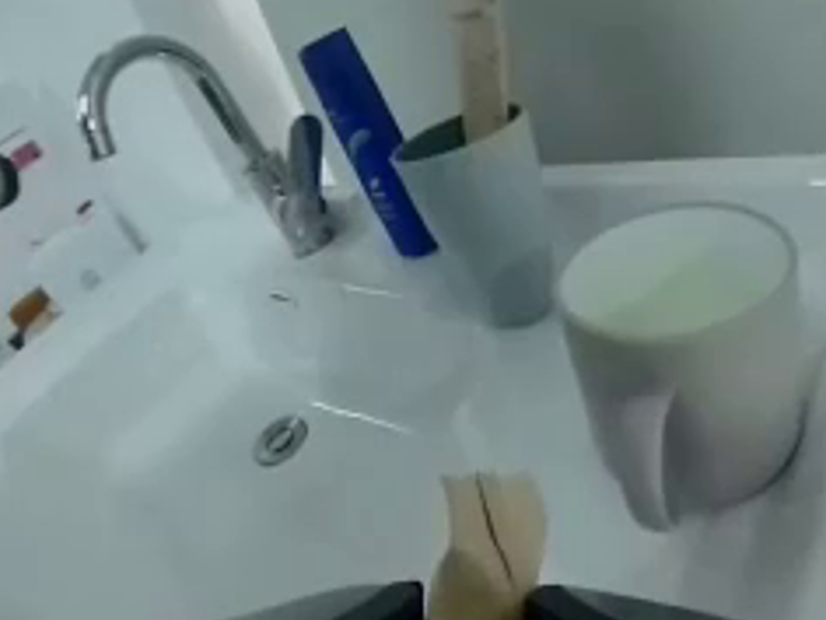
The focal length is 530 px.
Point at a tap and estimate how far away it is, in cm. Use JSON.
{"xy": [288, 183], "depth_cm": 47.5}
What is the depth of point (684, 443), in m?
0.161
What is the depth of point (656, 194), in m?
0.310
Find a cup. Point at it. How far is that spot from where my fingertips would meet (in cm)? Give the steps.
Where the fingertips would meet: pixel (453, 564), depth ≈ 10.7 cm
Cup: pixel (481, 201), depth ≈ 27.6 cm
Forward = object depth − fingertip depth = 27.6 − 10.7 = 16.9 cm
Right of the fingertips ≈ 0.5 cm
Down from the fingertips ≈ -11.4 cm
Distance = √(forward² + right² + down²) = √(16.9² + 0.5² + (-11.4)²) = 20.4 cm
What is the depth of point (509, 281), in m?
0.307
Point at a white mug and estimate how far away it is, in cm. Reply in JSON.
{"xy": [684, 313], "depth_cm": 14.7}
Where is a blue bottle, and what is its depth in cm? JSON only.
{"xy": [351, 96], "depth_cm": 35.5}
